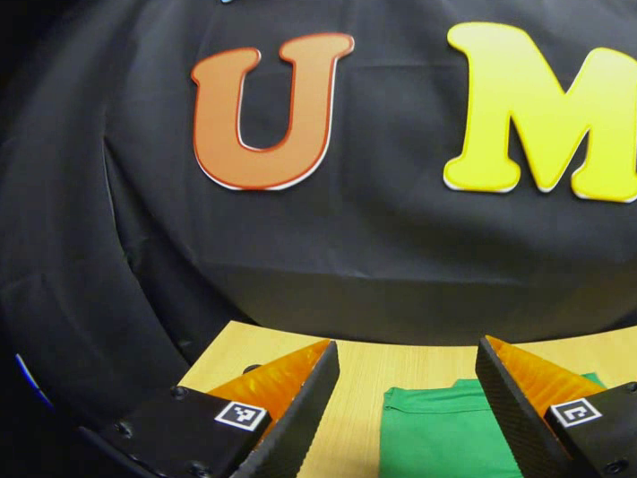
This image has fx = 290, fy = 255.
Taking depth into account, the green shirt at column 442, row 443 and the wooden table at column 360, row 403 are 154 millimeters apart.
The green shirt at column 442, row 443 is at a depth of 287 millimeters.
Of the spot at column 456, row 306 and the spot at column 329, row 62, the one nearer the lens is the spot at column 329, row 62.
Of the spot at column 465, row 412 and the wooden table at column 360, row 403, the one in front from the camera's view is the spot at column 465, row 412.
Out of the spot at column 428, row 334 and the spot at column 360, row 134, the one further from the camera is the spot at column 428, row 334.
